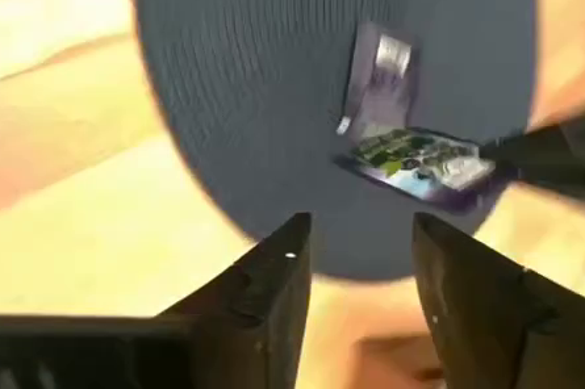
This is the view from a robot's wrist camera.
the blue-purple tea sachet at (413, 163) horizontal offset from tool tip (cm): 3.9 to the right
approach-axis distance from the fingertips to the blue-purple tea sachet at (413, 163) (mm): 96
